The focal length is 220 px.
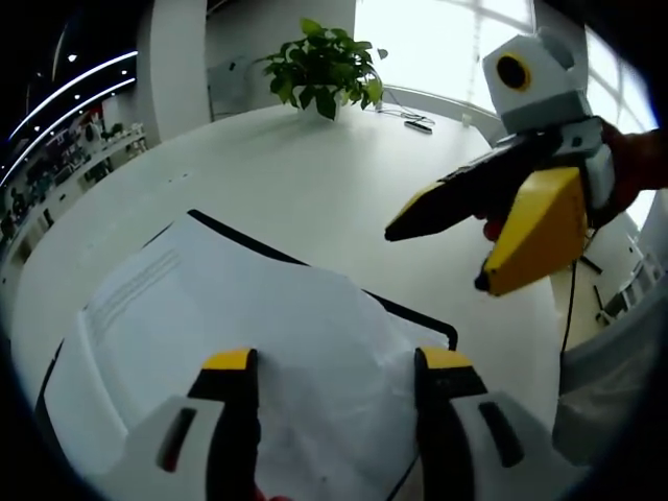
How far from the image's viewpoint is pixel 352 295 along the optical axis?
0.150 meters

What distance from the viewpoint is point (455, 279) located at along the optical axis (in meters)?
0.176

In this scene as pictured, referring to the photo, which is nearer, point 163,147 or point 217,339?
point 217,339

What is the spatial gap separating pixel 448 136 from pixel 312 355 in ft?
2.765

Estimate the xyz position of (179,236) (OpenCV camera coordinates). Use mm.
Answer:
(-172, -16, 195)

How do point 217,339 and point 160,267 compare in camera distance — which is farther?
point 160,267

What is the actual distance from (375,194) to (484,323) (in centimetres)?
19.8

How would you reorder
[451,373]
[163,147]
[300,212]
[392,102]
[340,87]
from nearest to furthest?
[451,373] → [300,212] → [340,87] → [163,147] → [392,102]

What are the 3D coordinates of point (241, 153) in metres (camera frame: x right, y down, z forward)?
(-0.194, -0.198, 0.389)

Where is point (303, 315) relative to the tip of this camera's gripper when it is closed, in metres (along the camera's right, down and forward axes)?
(-0.025, -0.016, 0.022)

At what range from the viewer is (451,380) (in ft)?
0.227

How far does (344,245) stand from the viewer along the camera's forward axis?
0.662 feet

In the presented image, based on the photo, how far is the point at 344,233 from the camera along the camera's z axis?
0.214 m

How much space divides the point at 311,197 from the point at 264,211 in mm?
59

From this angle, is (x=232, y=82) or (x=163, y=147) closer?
(x=163, y=147)

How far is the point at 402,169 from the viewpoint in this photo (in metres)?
0.346

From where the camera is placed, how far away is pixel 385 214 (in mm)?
241

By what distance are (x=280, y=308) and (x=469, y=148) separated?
732mm

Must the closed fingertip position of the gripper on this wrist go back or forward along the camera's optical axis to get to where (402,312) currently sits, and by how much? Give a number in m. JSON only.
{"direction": "forward", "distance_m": 0.036}

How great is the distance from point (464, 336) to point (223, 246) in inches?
8.63

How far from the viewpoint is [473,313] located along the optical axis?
15.1 cm

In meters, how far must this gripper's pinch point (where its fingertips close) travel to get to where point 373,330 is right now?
0.025

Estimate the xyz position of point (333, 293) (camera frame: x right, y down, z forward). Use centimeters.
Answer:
(-0.2, 3.0, 15.1)

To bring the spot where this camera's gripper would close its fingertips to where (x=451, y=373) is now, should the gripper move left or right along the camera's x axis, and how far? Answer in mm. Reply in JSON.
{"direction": "right", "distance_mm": 46}

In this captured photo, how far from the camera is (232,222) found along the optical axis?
0.724ft

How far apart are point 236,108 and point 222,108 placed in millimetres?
296

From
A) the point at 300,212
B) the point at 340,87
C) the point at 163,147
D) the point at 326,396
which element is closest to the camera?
the point at 326,396
